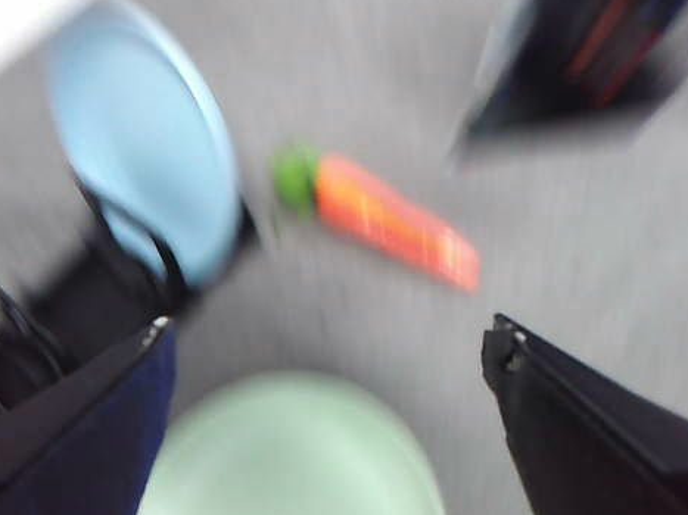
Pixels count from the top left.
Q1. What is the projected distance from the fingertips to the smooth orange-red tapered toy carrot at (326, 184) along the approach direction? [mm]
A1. 378 mm

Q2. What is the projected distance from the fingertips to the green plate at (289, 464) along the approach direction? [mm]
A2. 227 mm

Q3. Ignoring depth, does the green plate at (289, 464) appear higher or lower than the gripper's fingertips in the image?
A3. lower

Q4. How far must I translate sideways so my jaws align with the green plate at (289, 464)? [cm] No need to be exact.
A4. 3 cm left

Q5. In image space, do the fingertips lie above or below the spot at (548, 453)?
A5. above

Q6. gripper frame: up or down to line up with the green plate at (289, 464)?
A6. down

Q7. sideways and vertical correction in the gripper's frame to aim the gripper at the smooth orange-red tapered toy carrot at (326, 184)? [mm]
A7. 4 mm left and 96 mm down

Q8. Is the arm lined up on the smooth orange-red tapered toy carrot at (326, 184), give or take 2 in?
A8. no

